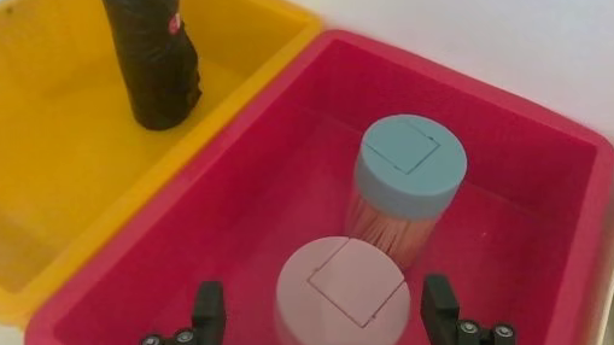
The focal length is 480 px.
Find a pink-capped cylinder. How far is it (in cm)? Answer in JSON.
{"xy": [341, 311], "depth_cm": 16.8}
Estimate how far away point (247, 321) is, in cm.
24.9
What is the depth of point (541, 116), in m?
0.263
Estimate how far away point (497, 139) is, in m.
0.279
